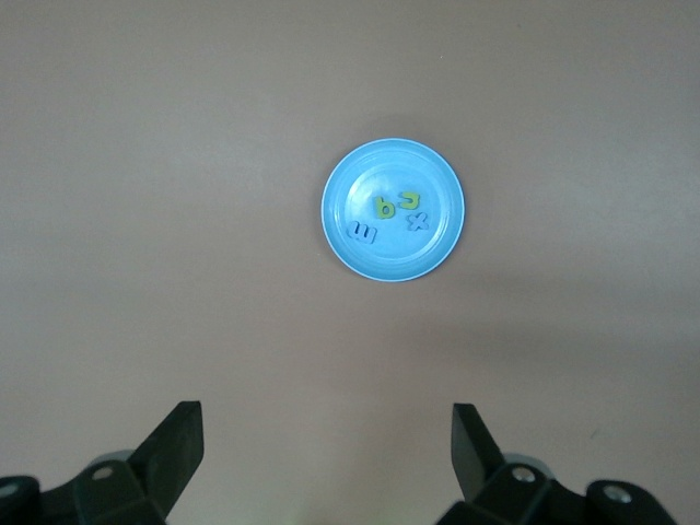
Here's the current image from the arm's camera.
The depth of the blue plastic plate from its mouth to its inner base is 1.5 cm.
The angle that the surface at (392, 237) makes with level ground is 1 deg.
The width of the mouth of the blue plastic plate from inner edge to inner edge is 18.6 cm.
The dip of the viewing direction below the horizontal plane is 82 deg.
